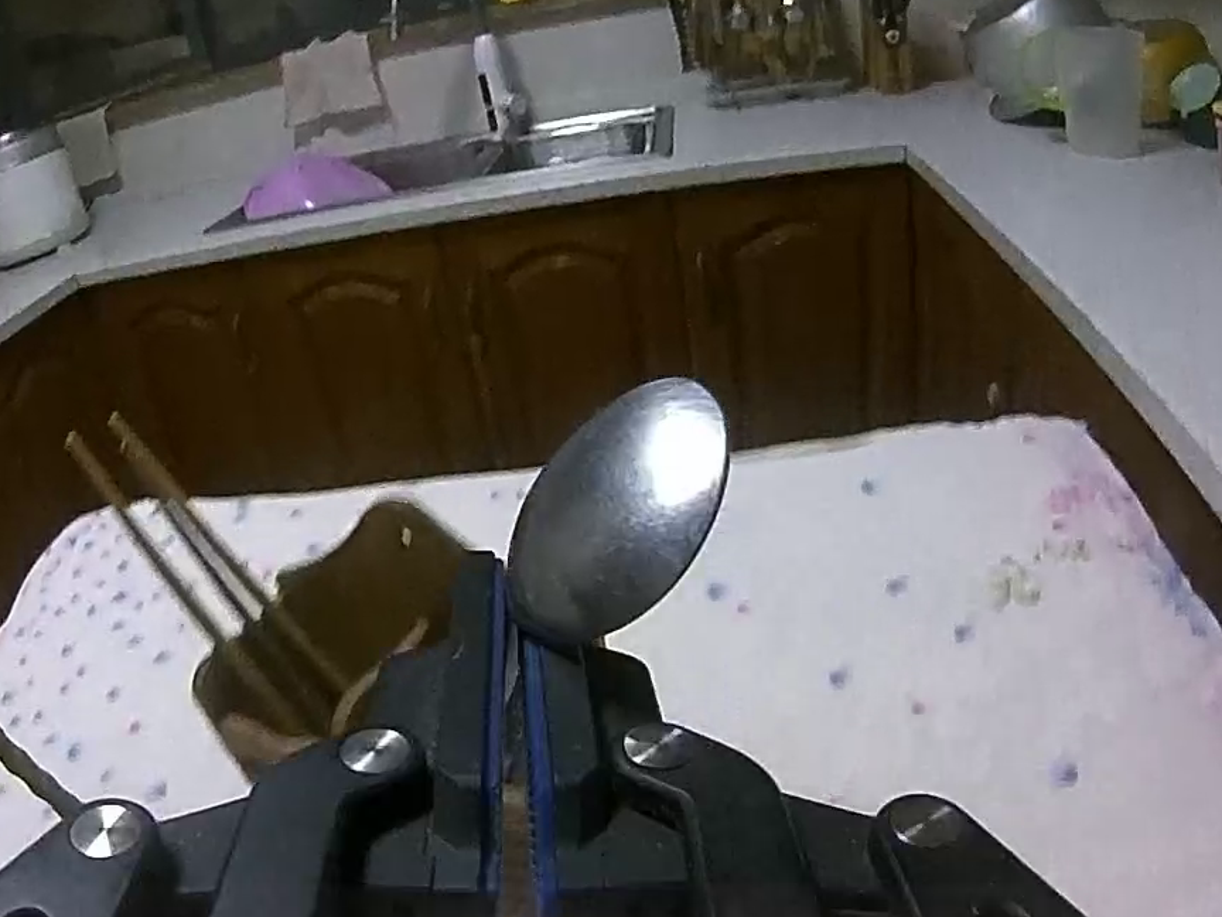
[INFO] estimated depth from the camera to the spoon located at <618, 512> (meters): 0.10
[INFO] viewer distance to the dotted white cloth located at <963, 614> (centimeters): 41
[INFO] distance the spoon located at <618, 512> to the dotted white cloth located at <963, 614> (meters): 0.41
